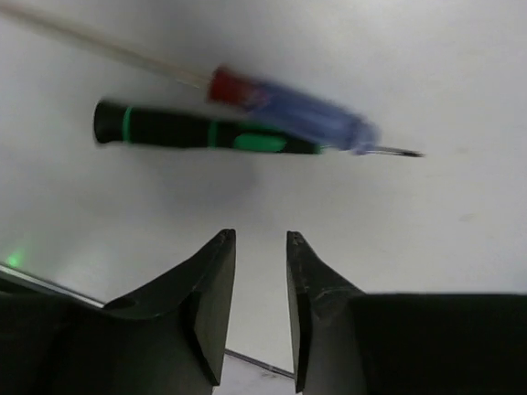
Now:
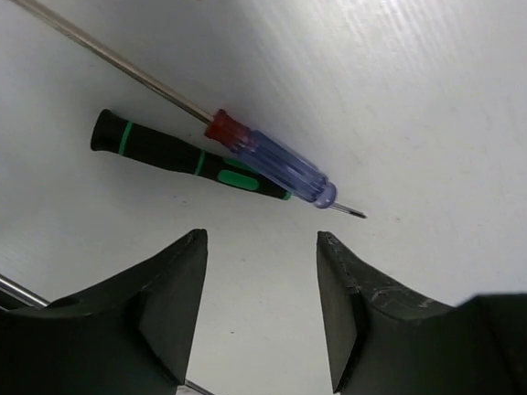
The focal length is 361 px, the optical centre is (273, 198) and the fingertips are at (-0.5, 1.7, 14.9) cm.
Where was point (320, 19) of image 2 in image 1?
out of view
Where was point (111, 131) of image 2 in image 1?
[111, 120]
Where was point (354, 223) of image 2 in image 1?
[409, 165]
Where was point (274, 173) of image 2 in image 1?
[297, 125]
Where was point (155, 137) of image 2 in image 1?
[157, 116]
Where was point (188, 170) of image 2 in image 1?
[202, 144]
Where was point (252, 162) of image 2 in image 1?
[269, 119]
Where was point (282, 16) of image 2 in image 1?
out of view
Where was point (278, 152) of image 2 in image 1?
[298, 100]
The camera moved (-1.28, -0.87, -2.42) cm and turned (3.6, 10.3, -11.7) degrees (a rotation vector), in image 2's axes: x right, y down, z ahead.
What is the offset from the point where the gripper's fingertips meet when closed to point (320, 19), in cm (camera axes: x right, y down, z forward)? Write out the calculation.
Same point in image 1: out of view, so can't triangulate
Depth ≈ 14.8 cm
Right of the camera = (x - centre x) · depth / focal length = (320 - 273) · 14.8 / 361 = 1.9 cm
Down from the camera = (y - centre y) · depth / focal length = (19 - 198) · 14.8 / 361 = -7.3 cm
Offset = (right, down, depth) - fingertips = (1.9, -7.3, 14.8) - (-0.5, 1.7, 14.9) = (2.4, -9.0, -0.1) cm
Between the fingers? no
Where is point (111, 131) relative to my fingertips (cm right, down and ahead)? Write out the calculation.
Same point in image 1: (111, 120)
Lens distortion: small
With the camera's turn undone = (111, 120) rotated by (-3.6, -10.3, 11.7) degrees = (48, 96)
Parallax in x = 48 - 111 = -63 px
Pixels from centre = 48 - 273 = -225 px
Depth = (focal length · move right - pixels from centre · move ahead) / parallax = (361 · (-1.28) - (-225) · (-2.42)) / (-63) = (-462.08 - 544.5) / (-63) = -1006.58 / (-63) = 16.0 cm
Right of the camera = (x - centre x) · depth / focal length = (111 - 273) · 16.0 / 361 = -7.2 cm
Down from the camera = (y - centre y) · depth / focal length = (131 - 198) · 16.0 / 361 = -3.0 cm
Offset = (right, down, depth) - fingertips = (-7.2, -3.0, 16.0) - (-0.5, 1.7, 14.9) = (-6.7, -4.7, 1.1) cm
Between the fingers? no
